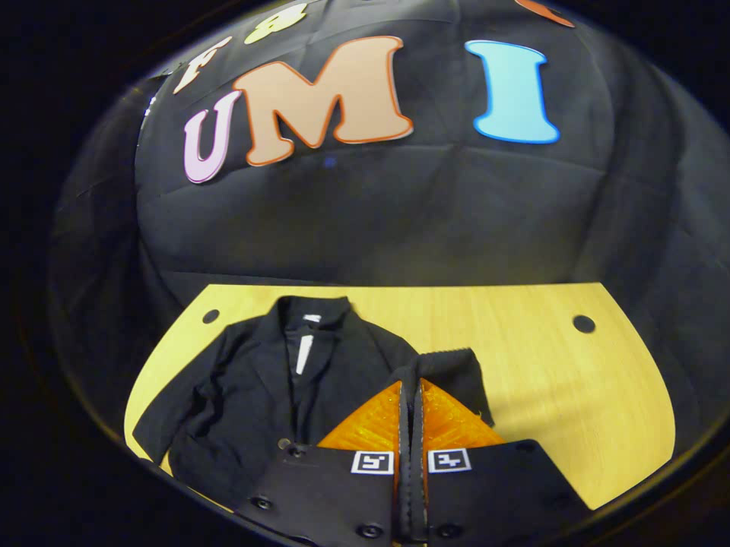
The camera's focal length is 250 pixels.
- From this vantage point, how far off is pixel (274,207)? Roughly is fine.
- Roughly 0.55 metres.
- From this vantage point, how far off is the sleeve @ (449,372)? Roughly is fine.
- Roughly 0.16 metres.
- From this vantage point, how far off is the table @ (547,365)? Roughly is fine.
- Roughly 0.29 metres.
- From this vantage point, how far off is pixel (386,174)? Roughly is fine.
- Roughly 0.46 metres.
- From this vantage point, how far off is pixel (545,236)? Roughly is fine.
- Roughly 0.42 metres.
